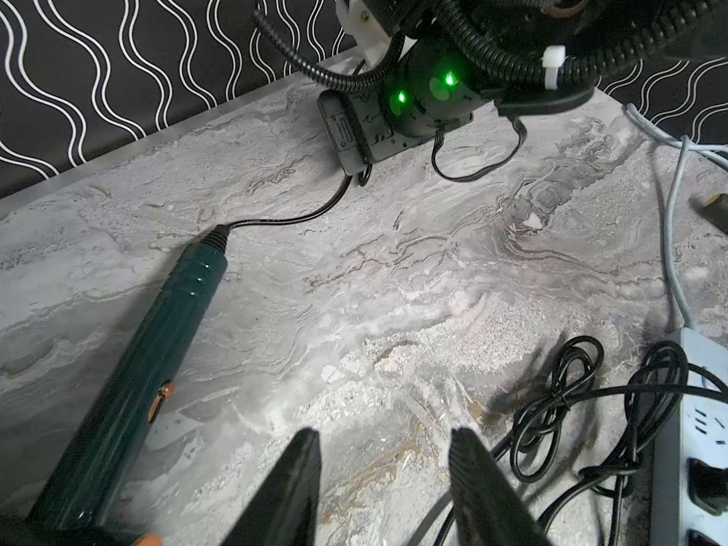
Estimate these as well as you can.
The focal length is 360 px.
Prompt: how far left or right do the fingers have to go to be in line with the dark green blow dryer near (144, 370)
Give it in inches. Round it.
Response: left 6in

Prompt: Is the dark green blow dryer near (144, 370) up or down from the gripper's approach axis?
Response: down

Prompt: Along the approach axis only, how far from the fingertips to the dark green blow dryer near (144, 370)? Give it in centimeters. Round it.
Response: 10cm

